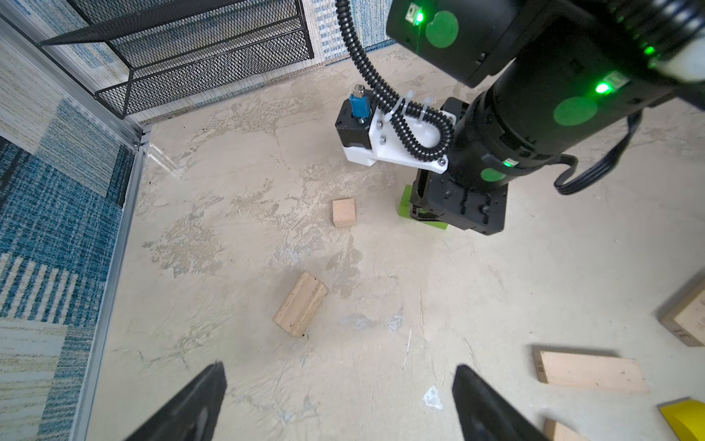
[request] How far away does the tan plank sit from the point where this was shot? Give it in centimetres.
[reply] approx. 26.8 cm
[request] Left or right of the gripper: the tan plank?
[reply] left
